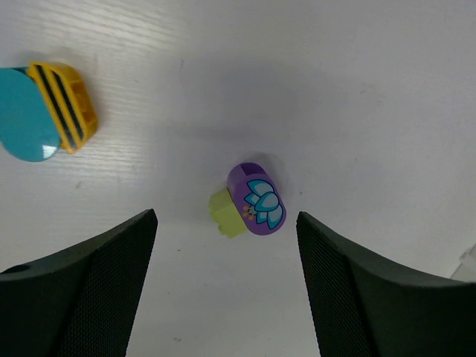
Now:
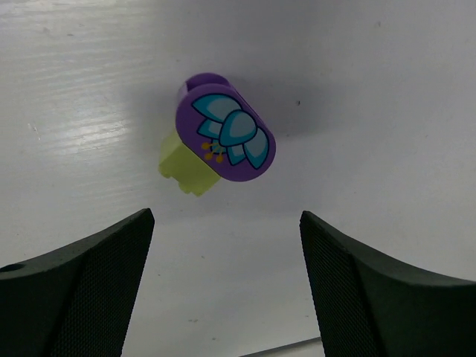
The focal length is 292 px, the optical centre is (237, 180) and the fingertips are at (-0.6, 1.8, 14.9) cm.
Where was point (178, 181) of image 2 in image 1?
[219, 225]
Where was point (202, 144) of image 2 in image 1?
[244, 206]
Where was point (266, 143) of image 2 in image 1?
[281, 215]
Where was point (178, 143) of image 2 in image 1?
[229, 203]
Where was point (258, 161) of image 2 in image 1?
[273, 224]
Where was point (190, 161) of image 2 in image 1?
[232, 215]
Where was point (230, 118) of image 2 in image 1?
[265, 195]
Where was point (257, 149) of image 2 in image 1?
[274, 217]
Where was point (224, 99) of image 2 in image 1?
[266, 184]
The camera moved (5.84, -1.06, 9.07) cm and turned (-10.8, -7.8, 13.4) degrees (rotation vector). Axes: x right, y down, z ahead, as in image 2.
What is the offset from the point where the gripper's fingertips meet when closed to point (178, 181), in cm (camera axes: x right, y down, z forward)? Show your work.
Same point in image 1: (219, 225)
Lens distortion: small
Corrected for the turn = (219, 225) rotated by (10.8, 7.8, -13.4) degrees = (263, 168)
Shift in x = 263 - 178 = 85 px
Pixels from centre = 263 - 237 = 26 px
Depth = (focal length * move right - pixels from centre * move ahead) / shift = (292 * 5.84 - 26 * 9.07) / 85 = (1705.28 - 235.82) / 85 = 1469.46 / 85 = 17.3 cm
Right of the camera = (x - centre x) * depth / focal length = (178 - 237) * 17.3 / 292 = -3.5 cm
Down from the camera = (y - centre y) * depth / focal length = (181 - 180) * 17.3 / 292 = 0.1 cm
From the fingertips = (right, down, depth) - fingertips = (-3.5, 0.1, 17.3) - (-0.6, 1.8, 14.9) = (-2.9, -1.7, 2.4) cm
Would closing now pinch that exact spot? no
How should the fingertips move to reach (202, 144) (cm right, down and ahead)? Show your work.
Same point in image 1: (244, 206)
Lens distortion: small
Corrected for the turn = (244, 206) rotated by (10.8, 7.8, -13.4) degrees = (283, 144)
Shift in x = 283 - 202 = 81 px
Pixels from centre = 283 - 237 = 46 px
Depth = (focal length * move right - pixels from centre * move ahead) / shift = (292 * 5.84 - 46 * 9.07) / 81 = (1705.28 - 417.22) / 81 = 1288.06 / 81 = 15.9 cm
Right of the camera = (x - centre x) * depth / focal length = (202 - 237) * 15.9 / 292 = -1.9 cm
Down from the camera = (y - centre y) * depth / focal length = (144 - 180) * 15.9 / 292 = -2.0 cm
From the fingertips = (right, down, depth) - fingertips = (-1.9, -2.0, 15.9) - (-0.6, 1.8, 14.9) = (-1.3, -3.8, 1.0) cm
Would closing now pinch that exact spot? no
